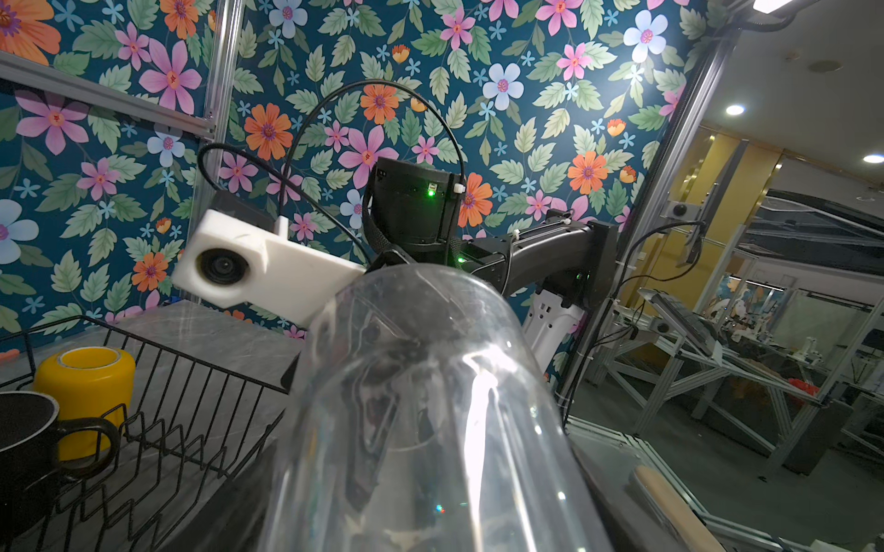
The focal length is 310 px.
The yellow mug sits 13.3 in from the camera.
